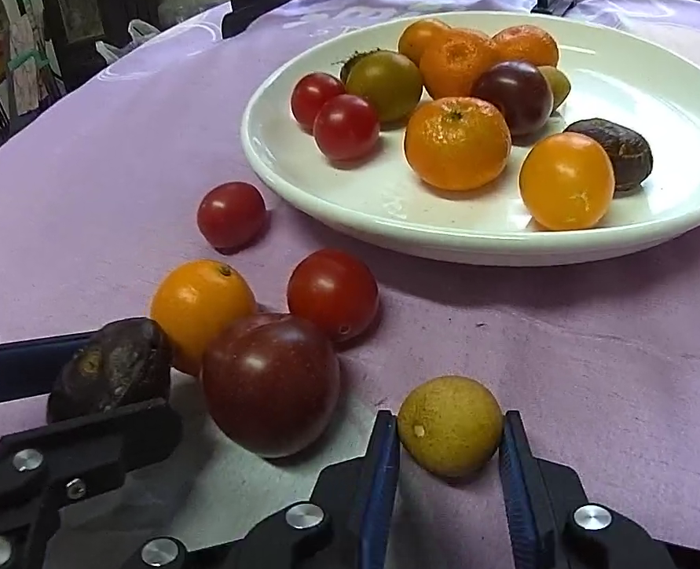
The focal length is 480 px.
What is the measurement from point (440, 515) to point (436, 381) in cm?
3.8

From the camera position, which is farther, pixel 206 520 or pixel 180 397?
pixel 180 397

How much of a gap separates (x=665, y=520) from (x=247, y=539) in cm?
10.6

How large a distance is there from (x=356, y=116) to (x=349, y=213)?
0.079 m

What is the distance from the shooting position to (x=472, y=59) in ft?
0.727

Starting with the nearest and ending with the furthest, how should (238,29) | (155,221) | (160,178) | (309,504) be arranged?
(309,504), (155,221), (160,178), (238,29)

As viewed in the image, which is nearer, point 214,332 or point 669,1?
point 214,332

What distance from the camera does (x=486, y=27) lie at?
0.297 m

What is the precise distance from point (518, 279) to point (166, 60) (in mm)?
447

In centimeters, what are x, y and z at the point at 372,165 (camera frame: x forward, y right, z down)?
(22.2, 0.9, -5.5)

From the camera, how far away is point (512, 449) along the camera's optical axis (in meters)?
0.097

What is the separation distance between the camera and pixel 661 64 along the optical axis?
0.745 feet

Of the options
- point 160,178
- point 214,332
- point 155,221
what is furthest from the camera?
point 160,178

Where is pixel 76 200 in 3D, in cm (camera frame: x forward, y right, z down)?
(28.4, -18.6, -5.6)

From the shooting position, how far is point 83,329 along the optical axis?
200 mm

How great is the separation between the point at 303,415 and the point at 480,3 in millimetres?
424

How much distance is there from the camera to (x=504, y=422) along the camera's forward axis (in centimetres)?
10.8

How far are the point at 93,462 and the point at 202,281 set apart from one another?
0.069 m

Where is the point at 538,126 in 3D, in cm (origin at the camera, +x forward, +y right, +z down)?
(20.5, 8.5, -7.5)

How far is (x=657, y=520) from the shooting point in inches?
3.90

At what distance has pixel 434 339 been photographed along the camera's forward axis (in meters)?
0.157

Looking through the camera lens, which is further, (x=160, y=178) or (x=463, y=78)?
(x=160, y=178)

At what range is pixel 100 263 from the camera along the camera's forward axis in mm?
230
